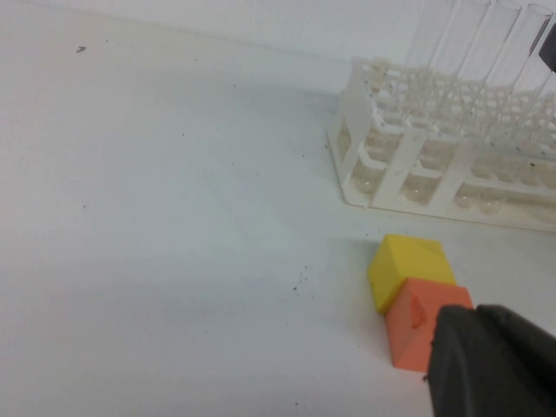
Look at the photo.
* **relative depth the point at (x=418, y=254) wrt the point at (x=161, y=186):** -5.4 cm
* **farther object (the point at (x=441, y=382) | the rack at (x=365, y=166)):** The rack at (x=365, y=166)
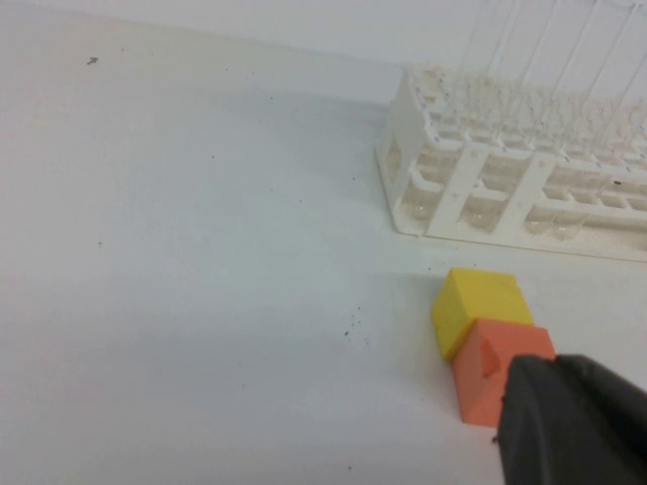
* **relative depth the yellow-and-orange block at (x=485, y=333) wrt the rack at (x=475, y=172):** -8.8 cm
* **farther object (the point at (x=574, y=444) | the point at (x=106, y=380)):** The point at (x=106, y=380)
